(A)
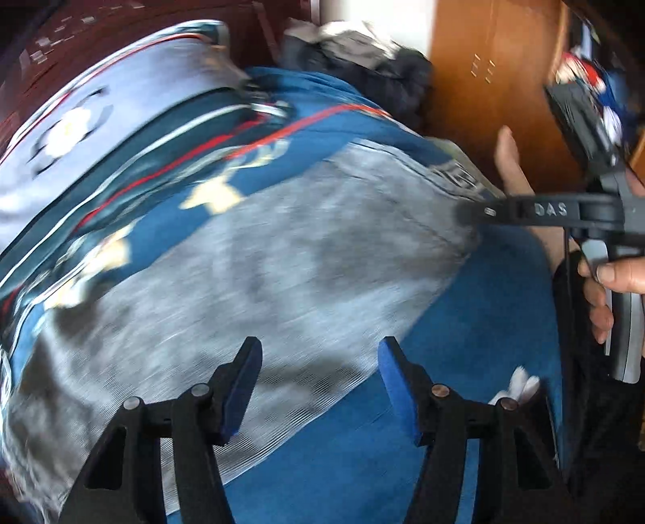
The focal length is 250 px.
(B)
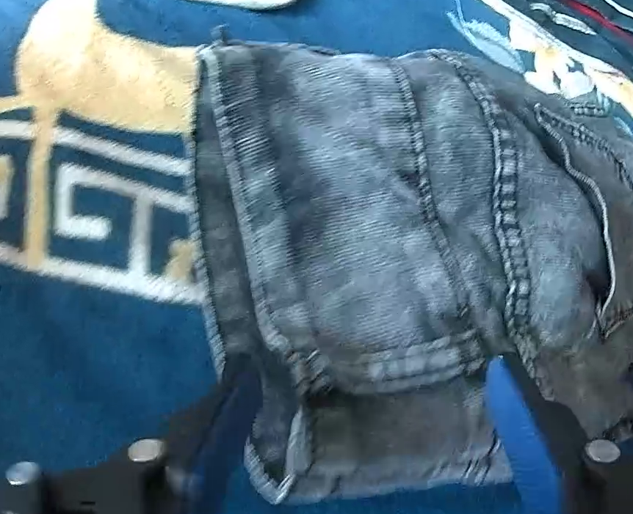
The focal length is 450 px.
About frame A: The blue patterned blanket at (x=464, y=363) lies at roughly 15.4 cm from the camera.
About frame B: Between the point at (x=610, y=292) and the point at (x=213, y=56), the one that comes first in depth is the point at (x=213, y=56).
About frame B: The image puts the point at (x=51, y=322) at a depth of 14.1 cm.
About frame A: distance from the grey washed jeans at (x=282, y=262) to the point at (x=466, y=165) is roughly 84.1 cm
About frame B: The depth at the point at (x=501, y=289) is 15.6 cm.
